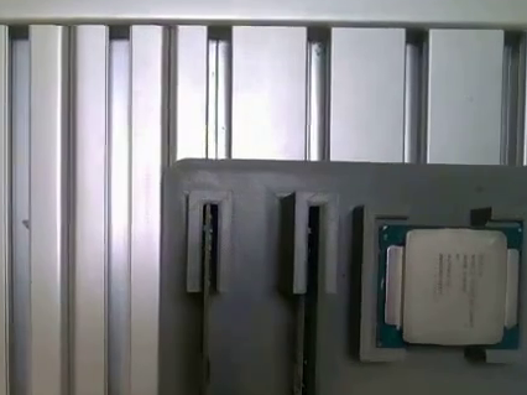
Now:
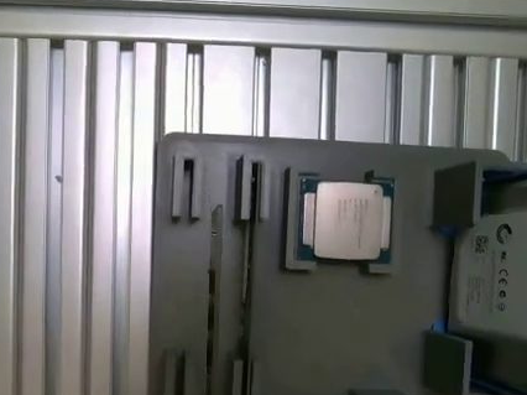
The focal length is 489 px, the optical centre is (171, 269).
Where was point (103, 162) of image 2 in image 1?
[87, 201]
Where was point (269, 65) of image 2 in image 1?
[327, 52]
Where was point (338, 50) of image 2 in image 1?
[430, 28]
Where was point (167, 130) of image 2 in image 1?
[180, 151]
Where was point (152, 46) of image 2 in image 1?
[157, 30]
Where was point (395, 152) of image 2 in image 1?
[522, 180]
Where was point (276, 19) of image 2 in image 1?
out of view
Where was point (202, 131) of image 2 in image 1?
[230, 154]
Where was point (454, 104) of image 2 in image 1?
out of view
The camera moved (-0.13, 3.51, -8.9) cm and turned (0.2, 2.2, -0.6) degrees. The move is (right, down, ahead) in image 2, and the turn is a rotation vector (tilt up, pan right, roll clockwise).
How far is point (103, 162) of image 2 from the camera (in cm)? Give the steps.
In image 1: (87, 201)
Lens distortion: small
With the camera's turn undone = (87, 201) rotated by (-0.2, -2.2, 0.6) degrees = (68, 201)
Shift in y = 201 - 162 = 39 px
Pixels from centre = 201 - 269 = -68 px
Depth = (focal length · move down - pixels from centre · move ahead) / shift = (489 · 3.51 - (-68) · (-8.9)) / 39 = (1716.39 - 605.2) / 39 = 1111.19 / 39 = 28.5 cm
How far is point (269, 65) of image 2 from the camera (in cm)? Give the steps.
In image 1: (327, 52)
Lens distortion: small
With the camera's turn undone = (327, 52) rotated by (-0.2, -2.2, 0.6) degrees = (309, 58)
Shift in x = 309 - 269 = 40 px
Pixels from centre = 309 - 171 = 138 px
Depth = (focal length · move right - pixels from centre · move ahead) / shift = (489 · (-0.13) - 138 · (-8.9)) / 40 = (-63.57 - (-1228.2)) / 40 = 1164.63 / 40 = 29.1 cm
